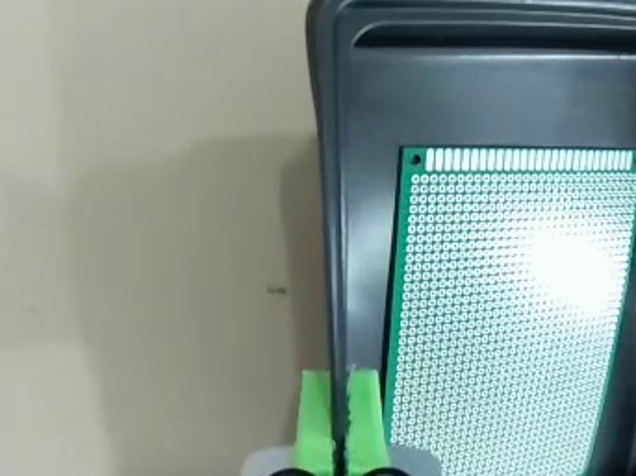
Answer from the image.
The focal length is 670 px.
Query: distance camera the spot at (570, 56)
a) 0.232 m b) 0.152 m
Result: b
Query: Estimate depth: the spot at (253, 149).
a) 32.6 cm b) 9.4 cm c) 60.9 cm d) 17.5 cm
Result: d
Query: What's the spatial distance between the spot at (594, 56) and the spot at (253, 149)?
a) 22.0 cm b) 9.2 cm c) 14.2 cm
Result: b
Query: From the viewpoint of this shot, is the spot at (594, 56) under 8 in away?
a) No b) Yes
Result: b
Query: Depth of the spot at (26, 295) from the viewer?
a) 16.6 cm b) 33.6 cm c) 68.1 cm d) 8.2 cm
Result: a
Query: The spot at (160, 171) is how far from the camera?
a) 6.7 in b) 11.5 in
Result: a
